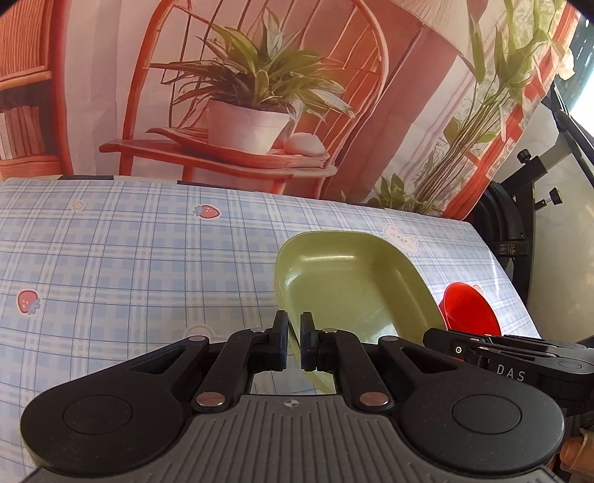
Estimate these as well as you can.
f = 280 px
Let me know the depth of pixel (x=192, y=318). Looks like 9.1 inches.
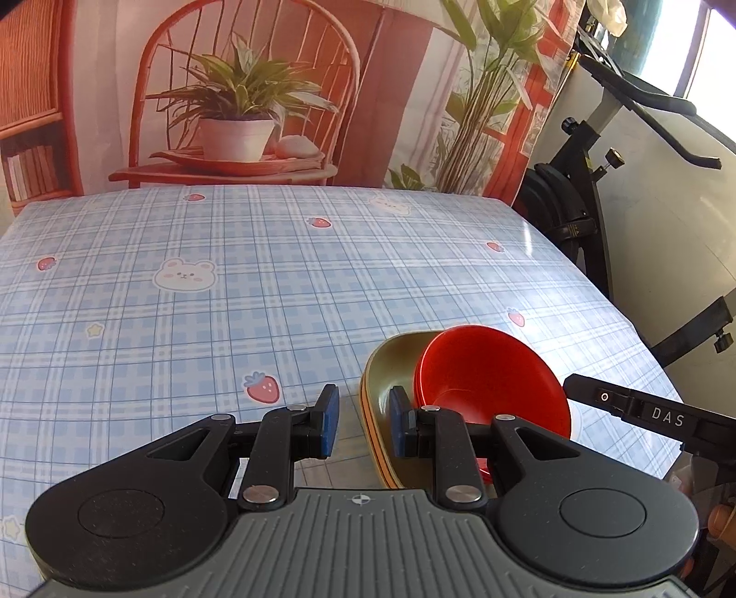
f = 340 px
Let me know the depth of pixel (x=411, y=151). Looks like 27.9 inches.
